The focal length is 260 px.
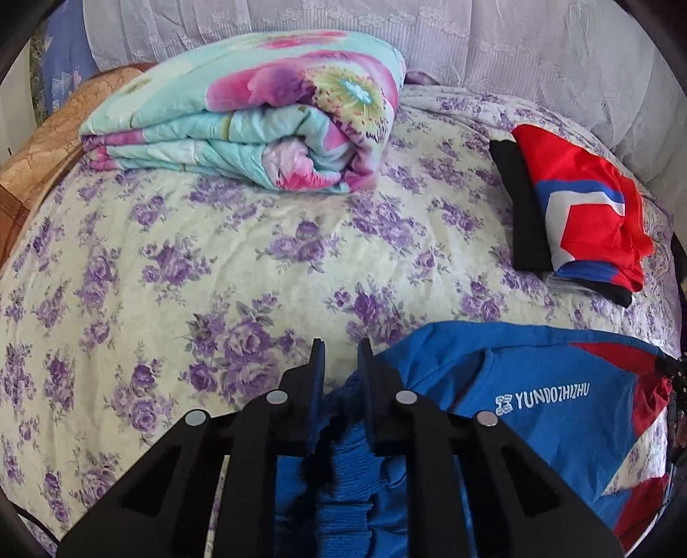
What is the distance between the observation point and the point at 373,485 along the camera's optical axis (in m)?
0.097

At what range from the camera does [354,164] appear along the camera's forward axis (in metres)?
0.211

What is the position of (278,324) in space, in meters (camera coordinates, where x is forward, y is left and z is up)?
(0.155, 0.037, -0.025)

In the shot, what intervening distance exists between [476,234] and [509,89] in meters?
0.439

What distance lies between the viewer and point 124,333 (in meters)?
0.135

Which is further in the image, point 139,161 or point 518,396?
point 139,161

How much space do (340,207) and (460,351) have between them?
0.481ft

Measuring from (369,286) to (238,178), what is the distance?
162mm

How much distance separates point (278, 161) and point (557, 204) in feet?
0.891

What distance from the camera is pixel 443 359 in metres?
0.143

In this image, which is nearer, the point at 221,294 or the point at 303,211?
the point at 221,294

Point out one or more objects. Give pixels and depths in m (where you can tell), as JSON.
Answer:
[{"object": "blue fabric", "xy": [543, 396], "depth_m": 0.142}, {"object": "white lace-covered backrest", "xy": [493, 47]}]

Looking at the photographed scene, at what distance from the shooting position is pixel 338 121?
0.180 meters

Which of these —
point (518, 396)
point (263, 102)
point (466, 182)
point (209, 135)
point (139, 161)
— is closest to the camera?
point (518, 396)

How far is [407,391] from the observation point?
0.080 m

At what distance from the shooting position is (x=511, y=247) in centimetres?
24.9

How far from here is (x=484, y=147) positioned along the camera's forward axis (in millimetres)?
370

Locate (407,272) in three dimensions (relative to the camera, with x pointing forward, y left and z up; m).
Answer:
(0.200, -0.052, 0.008)
